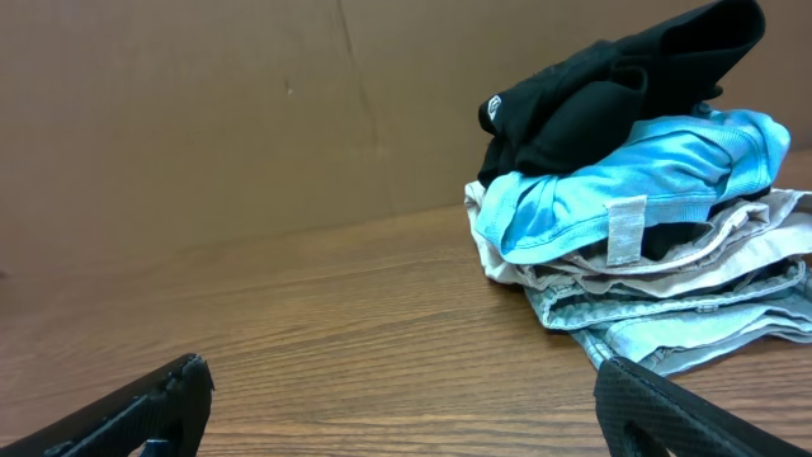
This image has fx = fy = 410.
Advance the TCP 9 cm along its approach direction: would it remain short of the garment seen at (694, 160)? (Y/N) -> Y.
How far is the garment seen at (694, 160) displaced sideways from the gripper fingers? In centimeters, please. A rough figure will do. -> 20 cm right.
